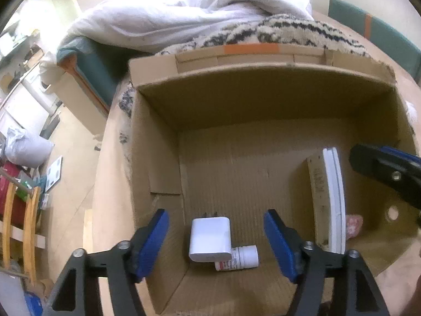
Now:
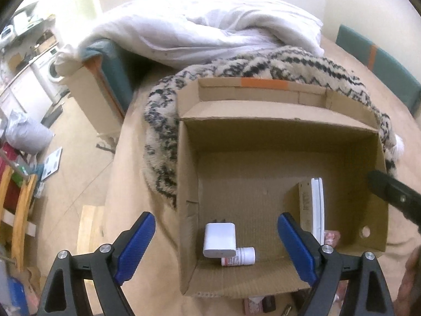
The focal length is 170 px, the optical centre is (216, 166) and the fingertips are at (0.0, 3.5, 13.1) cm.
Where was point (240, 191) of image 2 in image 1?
[233, 174]
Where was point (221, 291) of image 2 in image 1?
[209, 309]
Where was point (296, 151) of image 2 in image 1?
[299, 118]
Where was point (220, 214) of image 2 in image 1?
[211, 205]
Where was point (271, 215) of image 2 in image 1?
[276, 202]
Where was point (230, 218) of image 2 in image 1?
[224, 210]
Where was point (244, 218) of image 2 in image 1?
[243, 209]
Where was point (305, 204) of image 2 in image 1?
[319, 184]
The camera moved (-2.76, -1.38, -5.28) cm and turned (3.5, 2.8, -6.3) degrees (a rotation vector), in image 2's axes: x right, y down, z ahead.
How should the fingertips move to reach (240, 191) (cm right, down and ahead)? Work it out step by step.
Same point in image 1: (233, 174)
Lens distortion: small
With the camera's turn undone = (233, 174) rotated by (-3.5, -2.8, 6.3) degrees = (223, 186)
Disparity in x = 223 − 240 = -17 px
Pixels from centre = 223 − 216 = 7 px
Depth = (focal length × move right − pixels from centre × move ahead) ÷ disparity = (170 × (-2.76) − 7 × (-5.28)) ÷ (-17) = (-469.2 − (-36.96)) ÷ (-17) = -432.24 ÷ (-17) = 25.4 cm
Right of the camera = (x − centre x) × depth ÷ focal length = (240 − 216) × 25.4 ÷ 170 = 3.6 cm
Down from the camera = (y − centre y) × depth ÷ focal length = (191 − 166) × 25.4 ÷ 170 = 3.7 cm
Offset = (right, down, depth) − fingertips = (3.6, 3.7, 25.4) − (0.0, 3.5, 13.1) = (3.6, 0.2, 12.3) cm
Would closing now pinch that exact spot? no
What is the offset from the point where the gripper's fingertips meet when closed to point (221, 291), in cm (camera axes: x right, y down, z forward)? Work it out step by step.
Same point in image 1: (209, 309)
Lens distortion: too large to triangulate
Estimated depth ≈ 14.1 cm
Right of the camera ≈ 0.5 cm
Down from the camera ≈ 12.9 cm
Offset = (right, down, depth) − fingertips = (0.5, 12.9, 14.1) − (0.0, 3.5, 13.1) = (0.5, 9.4, 1.0) cm
Would closing now pinch that exact spot? no
